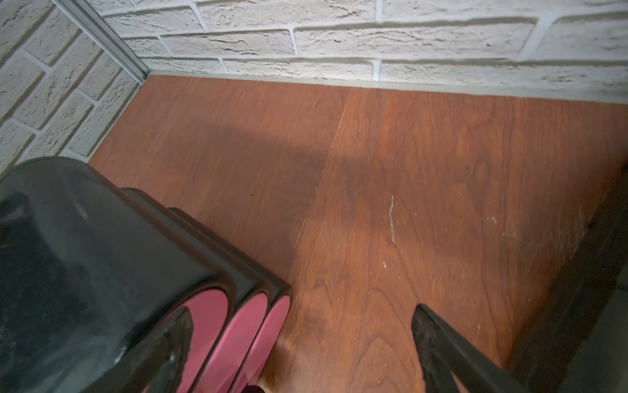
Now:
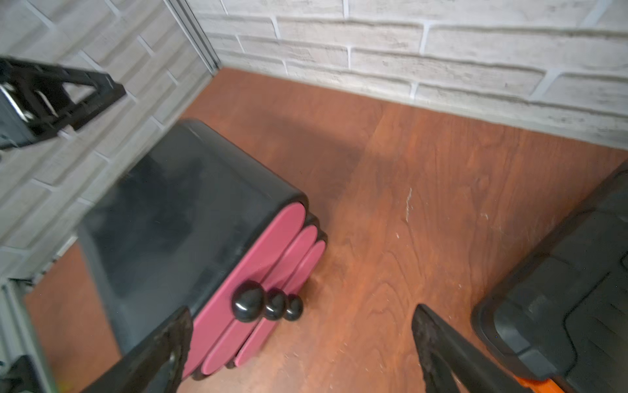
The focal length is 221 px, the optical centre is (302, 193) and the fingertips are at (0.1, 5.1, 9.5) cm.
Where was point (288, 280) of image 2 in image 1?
[236, 380]
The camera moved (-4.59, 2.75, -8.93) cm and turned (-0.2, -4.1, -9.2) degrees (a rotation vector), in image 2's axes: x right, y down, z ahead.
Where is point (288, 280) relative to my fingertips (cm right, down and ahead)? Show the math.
Match in image 1: (236, 380)
Lens distortion: small
Corrected for the turn = (236, 380) rotated by (0.2, 4.1, 9.2) degrees = (225, 363)
Disparity in y = 363 - 280 = 83 px
Pixels from centre = 363 - 193 = 170 px
Depth = (focal length * move down - pixels from centre * move ahead) / disparity = (221 * 2.75 - 170 * (-8.93)) / 83 = (607.75 - (-1518.1)) / 83 = 2125.85 / 83 = 25.6 cm
Right of the camera: about -1.7 cm
Down from the camera: about 9.5 cm
From the fingertips = (right, down, depth) - fingertips = (-1.7, 9.5, 25.6) - (0.1, 5.1, 9.5) = (-1.8, 4.4, 16.1) cm
Is that point where the fingertips would close? no
